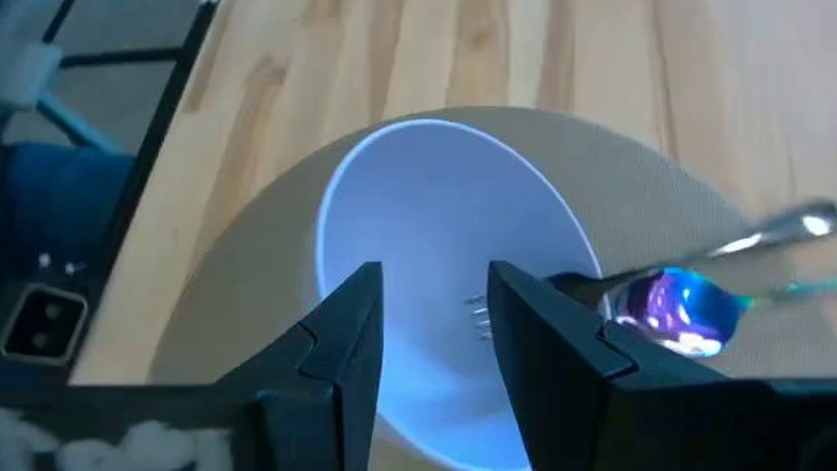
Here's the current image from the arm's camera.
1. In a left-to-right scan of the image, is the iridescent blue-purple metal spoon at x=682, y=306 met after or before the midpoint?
after
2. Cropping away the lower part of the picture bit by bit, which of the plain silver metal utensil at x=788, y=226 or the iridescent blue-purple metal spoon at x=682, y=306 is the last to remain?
the plain silver metal utensil
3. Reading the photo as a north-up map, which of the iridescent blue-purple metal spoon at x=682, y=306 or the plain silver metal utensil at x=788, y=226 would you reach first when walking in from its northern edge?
the plain silver metal utensil
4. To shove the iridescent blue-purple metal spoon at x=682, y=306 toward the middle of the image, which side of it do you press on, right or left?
right
